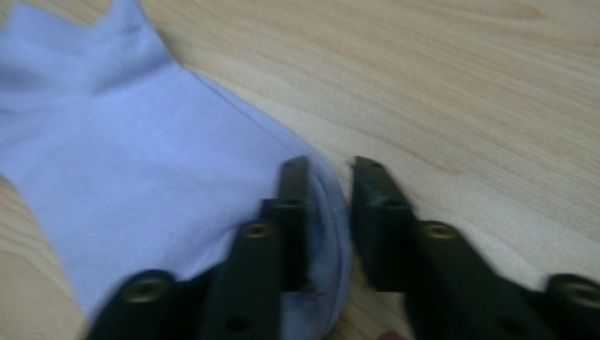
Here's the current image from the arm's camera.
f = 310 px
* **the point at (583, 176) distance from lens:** 11.8cm.
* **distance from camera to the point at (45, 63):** 12.7cm.
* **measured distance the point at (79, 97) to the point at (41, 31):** 3.6cm.
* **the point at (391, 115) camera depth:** 13.3cm.
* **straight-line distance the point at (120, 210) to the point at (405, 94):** 12.0cm.
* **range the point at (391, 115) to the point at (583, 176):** 7.6cm.
